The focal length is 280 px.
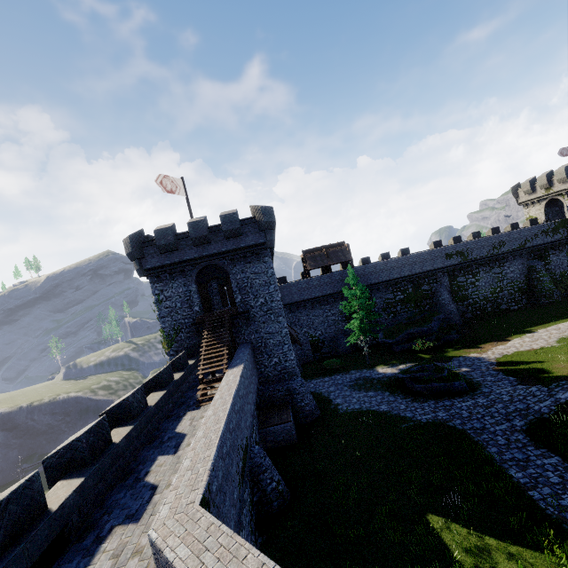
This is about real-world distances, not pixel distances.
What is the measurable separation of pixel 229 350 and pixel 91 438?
989 centimetres

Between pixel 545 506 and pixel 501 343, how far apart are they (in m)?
20.6

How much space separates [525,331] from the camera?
2920 centimetres

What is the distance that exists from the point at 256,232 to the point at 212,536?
1906cm

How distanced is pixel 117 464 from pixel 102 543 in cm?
298

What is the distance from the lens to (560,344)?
79.7 ft

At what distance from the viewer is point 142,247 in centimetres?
2183

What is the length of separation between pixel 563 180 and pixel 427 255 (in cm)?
2079

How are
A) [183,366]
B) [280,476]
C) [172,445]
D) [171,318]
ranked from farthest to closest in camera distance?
[171,318] → [183,366] → [280,476] → [172,445]

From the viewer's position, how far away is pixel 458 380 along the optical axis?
20.6 m

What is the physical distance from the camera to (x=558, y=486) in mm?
11766

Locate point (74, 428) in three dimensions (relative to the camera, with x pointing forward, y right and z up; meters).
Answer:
(76.06, -55.98, -38.63)

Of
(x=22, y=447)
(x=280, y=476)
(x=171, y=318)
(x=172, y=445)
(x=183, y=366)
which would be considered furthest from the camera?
(x=22, y=447)

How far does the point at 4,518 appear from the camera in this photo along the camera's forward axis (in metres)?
6.33

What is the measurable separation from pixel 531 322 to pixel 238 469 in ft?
119

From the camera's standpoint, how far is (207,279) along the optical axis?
2348cm

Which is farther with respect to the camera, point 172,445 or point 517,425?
point 517,425

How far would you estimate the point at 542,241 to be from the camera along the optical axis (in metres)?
37.9

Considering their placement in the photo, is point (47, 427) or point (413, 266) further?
point (47, 427)

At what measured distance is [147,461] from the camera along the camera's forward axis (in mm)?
10469

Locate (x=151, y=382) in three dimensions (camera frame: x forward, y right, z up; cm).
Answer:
(1557, -727, -543)

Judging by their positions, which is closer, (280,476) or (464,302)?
(280,476)

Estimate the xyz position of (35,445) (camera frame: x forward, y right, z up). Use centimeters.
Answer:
(7344, -6414, -4165)
